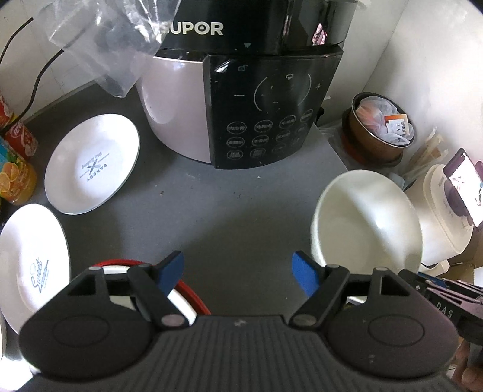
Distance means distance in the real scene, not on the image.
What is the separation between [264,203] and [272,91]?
6.27 inches

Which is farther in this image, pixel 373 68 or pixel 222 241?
pixel 373 68

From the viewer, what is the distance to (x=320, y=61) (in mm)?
151

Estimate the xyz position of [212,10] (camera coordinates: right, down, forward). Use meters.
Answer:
(-0.017, -0.116, 0.098)

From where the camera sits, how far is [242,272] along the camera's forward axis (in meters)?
0.261

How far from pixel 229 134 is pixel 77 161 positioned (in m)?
0.271

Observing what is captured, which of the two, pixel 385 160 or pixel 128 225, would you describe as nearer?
pixel 128 225

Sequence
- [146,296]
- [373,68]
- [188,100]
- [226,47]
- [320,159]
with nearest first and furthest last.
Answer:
[146,296] → [226,47] → [188,100] → [320,159] → [373,68]

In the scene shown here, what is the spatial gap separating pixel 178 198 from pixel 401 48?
86.0cm

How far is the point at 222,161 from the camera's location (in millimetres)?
261

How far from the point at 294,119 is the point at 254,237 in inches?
5.84

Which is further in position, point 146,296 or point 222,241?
point 222,241

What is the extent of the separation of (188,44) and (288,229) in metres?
0.238

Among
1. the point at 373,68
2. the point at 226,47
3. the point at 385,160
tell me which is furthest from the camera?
the point at 373,68

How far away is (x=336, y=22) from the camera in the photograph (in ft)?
0.441

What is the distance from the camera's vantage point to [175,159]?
0.315 meters

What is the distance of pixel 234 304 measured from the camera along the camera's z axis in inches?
9.64

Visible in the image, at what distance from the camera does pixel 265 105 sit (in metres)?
0.183

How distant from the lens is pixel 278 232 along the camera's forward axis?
283 mm

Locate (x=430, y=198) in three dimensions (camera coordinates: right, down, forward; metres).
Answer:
(0.385, -0.006, 0.331)

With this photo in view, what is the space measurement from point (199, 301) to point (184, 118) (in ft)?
0.575

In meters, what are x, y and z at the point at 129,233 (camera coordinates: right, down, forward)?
(-0.146, 0.042, 0.268)

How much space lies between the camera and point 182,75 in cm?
15.9
